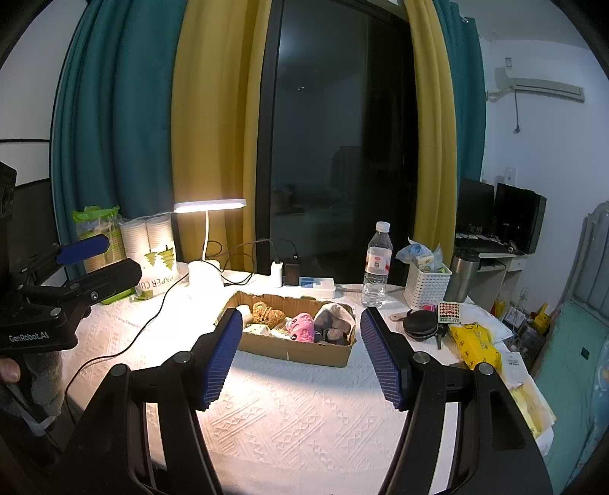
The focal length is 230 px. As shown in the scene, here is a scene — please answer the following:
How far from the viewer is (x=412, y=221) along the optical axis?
3.546ft

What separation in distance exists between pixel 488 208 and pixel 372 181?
3.538 ft

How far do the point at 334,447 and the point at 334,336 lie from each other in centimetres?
20.7

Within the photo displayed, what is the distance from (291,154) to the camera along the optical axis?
946mm

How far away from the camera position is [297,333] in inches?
15.72

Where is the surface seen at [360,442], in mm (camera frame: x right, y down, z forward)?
(87, 283, 247)

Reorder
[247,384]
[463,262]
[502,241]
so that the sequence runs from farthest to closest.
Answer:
[502,241]
[463,262]
[247,384]

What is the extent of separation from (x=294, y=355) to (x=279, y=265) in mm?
271

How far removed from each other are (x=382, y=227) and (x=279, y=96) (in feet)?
2.380

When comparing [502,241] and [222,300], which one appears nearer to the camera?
[222,300]

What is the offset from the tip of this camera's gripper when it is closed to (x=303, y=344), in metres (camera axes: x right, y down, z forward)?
(0.004, 0.126, 0.248)

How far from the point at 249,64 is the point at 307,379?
33.59 inches

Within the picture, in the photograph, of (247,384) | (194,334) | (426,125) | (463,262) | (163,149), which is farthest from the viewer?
(426,125)

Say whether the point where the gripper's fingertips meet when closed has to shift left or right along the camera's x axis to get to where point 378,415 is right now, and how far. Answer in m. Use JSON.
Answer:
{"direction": "right", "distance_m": 0.124}

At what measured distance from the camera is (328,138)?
3.224 feet

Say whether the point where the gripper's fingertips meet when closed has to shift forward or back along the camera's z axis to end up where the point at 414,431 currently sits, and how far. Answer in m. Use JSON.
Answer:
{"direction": "back", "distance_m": 0.083}

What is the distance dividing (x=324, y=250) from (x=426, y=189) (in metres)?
0.585

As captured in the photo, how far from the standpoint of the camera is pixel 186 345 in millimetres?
418

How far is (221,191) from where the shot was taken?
0.732 metres

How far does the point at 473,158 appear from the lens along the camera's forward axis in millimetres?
1225

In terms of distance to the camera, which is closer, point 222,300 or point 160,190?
point 222,300

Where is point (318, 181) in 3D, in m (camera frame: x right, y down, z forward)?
(0.078, -0.302, 1.028)

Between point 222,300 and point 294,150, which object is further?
point 294,150

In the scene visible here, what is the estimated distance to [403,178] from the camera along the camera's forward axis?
3.632 ft

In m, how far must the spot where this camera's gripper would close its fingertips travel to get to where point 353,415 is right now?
0.294

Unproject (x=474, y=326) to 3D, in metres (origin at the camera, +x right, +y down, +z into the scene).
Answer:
(0.395, 0.178, 0.404)

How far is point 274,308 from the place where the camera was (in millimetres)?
512
